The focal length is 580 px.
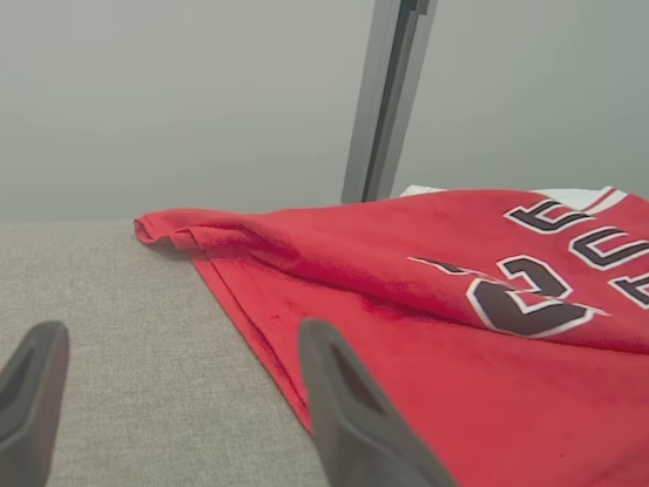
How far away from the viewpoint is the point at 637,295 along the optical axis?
1.060 ft

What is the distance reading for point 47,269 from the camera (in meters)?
0.320

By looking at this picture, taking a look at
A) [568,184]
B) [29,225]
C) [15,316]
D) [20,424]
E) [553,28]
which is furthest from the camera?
[568,184]

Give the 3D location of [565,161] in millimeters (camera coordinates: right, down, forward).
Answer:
(311, -106, 860)

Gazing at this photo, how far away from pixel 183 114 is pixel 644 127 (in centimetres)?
60.2

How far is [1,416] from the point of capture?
7.0 cm

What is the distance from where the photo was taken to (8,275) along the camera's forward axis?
310 mm

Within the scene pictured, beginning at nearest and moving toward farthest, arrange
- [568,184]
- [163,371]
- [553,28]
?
[163,371] → [553,28] → [568,184]

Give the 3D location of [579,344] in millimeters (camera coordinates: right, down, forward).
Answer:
(109, 45, 278)

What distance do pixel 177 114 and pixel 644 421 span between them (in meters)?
0.571

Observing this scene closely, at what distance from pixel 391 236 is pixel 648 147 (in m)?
0.645

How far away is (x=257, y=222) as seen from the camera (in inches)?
13.27

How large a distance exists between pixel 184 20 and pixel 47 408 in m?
0.628

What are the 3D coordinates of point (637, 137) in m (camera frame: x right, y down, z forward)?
(0.403, -0.135, 0.868)

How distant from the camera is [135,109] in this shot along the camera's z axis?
2.171ft

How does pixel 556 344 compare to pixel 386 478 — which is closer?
pixel 386 478

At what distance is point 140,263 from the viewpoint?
339mm

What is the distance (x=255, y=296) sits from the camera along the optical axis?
0.308 meters

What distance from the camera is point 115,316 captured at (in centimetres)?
28.2

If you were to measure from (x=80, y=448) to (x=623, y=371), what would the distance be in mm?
221

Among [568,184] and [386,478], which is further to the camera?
[568,184]

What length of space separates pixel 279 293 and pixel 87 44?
454 millimetres

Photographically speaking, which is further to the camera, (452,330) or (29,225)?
(29,225)
